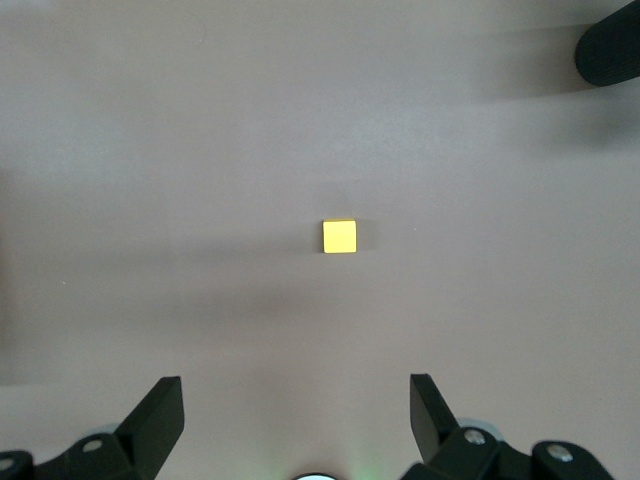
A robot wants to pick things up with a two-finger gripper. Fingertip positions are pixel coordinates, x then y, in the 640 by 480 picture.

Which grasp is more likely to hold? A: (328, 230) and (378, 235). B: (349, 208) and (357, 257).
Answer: B

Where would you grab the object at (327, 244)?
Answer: [[318, 235], [360, 234]]

